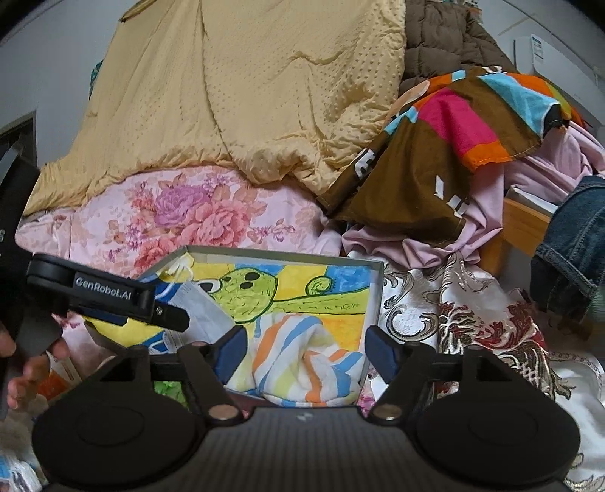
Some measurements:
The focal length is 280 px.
> How far is the point at (82, 139) from where the picture was taken?
a. 163.9 centimetres
b. 72.1 centimetres
c. 247.1 centimetres
d. 108.7 centimetres
b. 72.1 centimetres
> What distance is the point at (221, 126) from the camera at?
a. 64.9 centimetres
b. 14.4 centimetres
c. 30.6 centimetres
a. 64.9 centimetres
> Which is farther out, the point at (345, 177) or the point at (496, 407)?
a. the point at (345, 177)
b. the point at (496, 407)
a. the point at (345, 177)
> please estimate depth for the point at (214, 148)
a. 32.5 centimetres
b. 61.8 centimetres
b. 61.8 centimetres
> What's the camera's distance to the point at (147, 69)?
a. 110.7 centimetres
b. 67.1 centimetres
c. 182.7 centimetres
b. 67.1 centimetres
> is the point at (188, 111) further away than 90 centimetres from cam
a. No
b. Yes
a. No
> Estimate, in the real 3D scene, the distance from the point at (147, 69) to the point at (345, 177).
a. 37.9 centimetres
b. 81.6 centimetres
b. 81.6 centimetres
